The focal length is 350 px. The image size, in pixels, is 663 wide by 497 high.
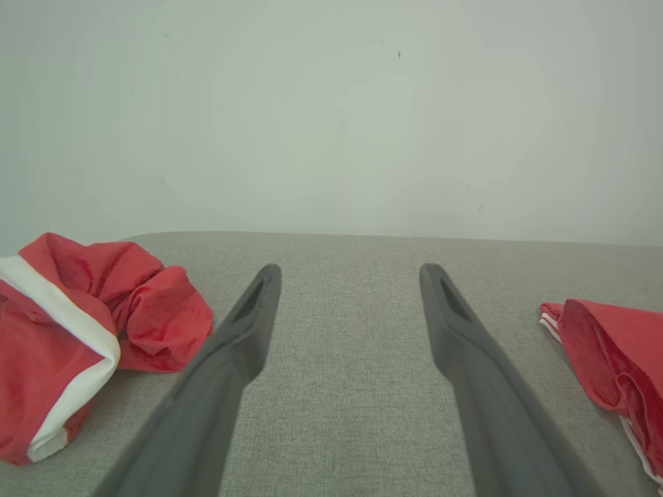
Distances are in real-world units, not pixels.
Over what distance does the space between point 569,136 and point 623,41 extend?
16.1 cm

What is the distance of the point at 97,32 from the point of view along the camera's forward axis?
538 mm

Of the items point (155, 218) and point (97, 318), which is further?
point (155, 218)

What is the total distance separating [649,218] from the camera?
0.650m

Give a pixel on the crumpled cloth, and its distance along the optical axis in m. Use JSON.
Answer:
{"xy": [68, 336], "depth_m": 0.224}

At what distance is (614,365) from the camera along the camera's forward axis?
0.238m

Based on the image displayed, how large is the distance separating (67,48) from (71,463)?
0.626 m

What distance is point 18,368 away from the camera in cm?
21.4

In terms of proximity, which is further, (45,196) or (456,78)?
(45,196)

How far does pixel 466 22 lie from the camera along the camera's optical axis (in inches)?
20.38

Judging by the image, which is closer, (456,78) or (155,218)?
(456,78)

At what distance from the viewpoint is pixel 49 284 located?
225 mm

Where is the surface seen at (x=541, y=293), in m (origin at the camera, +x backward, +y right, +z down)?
(-0.353, 0.217, 0.047)

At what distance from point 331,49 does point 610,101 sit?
0.479 meters

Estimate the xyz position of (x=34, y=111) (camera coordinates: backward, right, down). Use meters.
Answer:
(-0.593, -0.512, -0.236)

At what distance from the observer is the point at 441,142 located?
1.960ft

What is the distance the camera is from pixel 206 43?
54.2cm

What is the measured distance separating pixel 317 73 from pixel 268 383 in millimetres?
486
